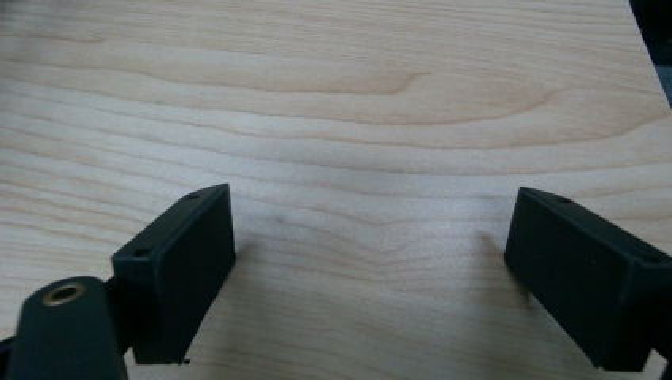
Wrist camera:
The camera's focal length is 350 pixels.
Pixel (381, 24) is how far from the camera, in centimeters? roughly 15.1 cm
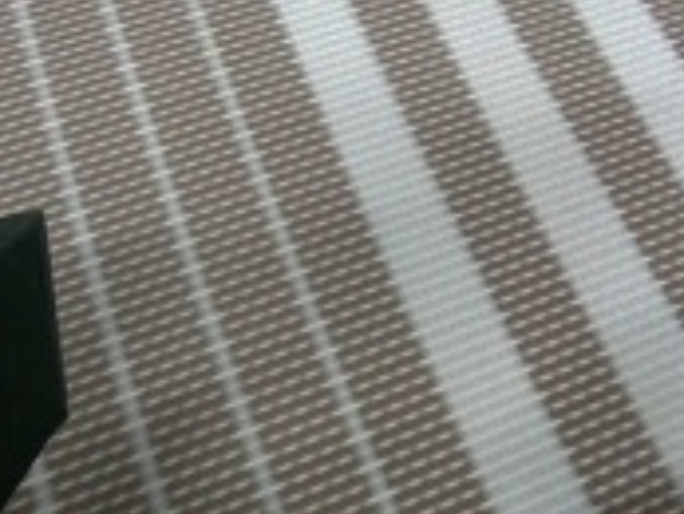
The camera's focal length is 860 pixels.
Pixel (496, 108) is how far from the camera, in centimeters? roughly 12.9 cm
